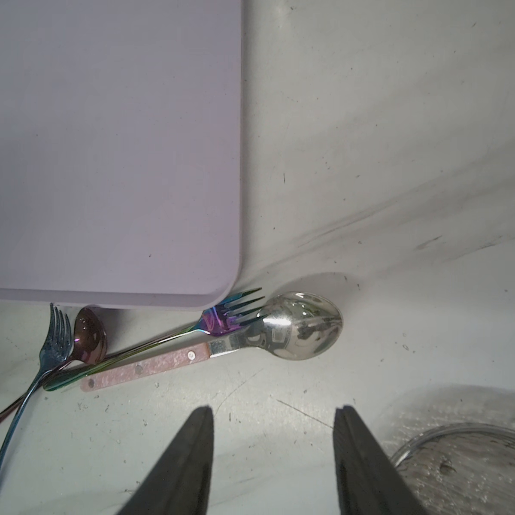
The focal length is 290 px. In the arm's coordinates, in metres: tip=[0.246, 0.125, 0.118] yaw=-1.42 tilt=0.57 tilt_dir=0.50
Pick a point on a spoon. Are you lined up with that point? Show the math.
Spoon: pixel (301, 326)
Spot straight below the gripper: (307, 356)
Error right in the image ~ -0.003 m
Error up in the image ~ 0.018 m
Image right, in the arm's axes = (cos(yaw), sin(yaw)) = (cos(-1.42), sin(-1.42)) = (0.150, -0.989)
Image up, in the arm's axes = (-sin(yaw), cos(yaw)) = (0.989, 0.150)
Move = error right * image right + error up * image up = -0.003 * (0.150, -0.989) + 0.018 * (0.989, 0.150) = (0.017, 0.006) m
Target = tip + move = (0.246, 0.125) + (0.017, 0.006) = (0.263, 0.131) m
Distance to move = sqrt(0.017**2 + 0.006**2) = 0.018 m
Lined up (within 0.02 m)? 0.018 < 0.02, so yes
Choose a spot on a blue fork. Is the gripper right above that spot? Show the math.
Blue fork: pixel (58, 347)
Spot straight below the gripper: (307, 356)
Error right in the image ~ -0.201 m
Error up in the image ~ -0.010 m (measured in the arm's xy plane; from this camera angle, the point appears above the landing spot)
Image right, in the arm's axes = (cos(yaw), sin(yaw)) = (cos(-1.42), sin(-1.42)) = (0.150, -0.989)
Image up, in the arm's axes = (-sin(yaw), cos(yaw)) = (0.989, 0.150)
Move = error right * image right + error up * image up = -0.201 * (0.150, -0.989) + (-0.010) * (0.989, 0.150) = (-0.040, 0.197) m
Target = tip + move = (0.246, 0.125) + (-0.040, 0.197) = (0.206, 0.322) m
Distance to move = sqrt((-0.040)**2 + 0.197**2) = 0.201 m
Lined up (within 0.02 m)? 0.201 >= 0.02, so no
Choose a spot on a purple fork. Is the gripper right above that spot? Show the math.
Purple fork: pixel (223, 319)
Spot straight below the gripper: (307, 356)
Error right in the image ~ -0.060 m
Error up in the image ~ 0.016 m
Image right, in the arm's axes = (cos(yaw), sin(yaw)) = (cos(-1.42), sin(-1.42)) = (0.150, -0.989)
Image up, in the arm's axes = (-sin(yaw), cos(yaw)) = (0.989, 0.150)
Move = error right * image right + error up * image up = -0.060 * (0.150, -0.989) + 0.016 * (0.989, 0.150) = (0.007, 0.062) m
Target = tip + move = (0.246, 0.125) + (0.007, 0.062) = (0.253, 0.187) m
Distance to move = sqrt(0.007**2 + 0.062**2) = 0.062 m
Lined up (within 0.02 m)? 0.062 >= 0.02, so no
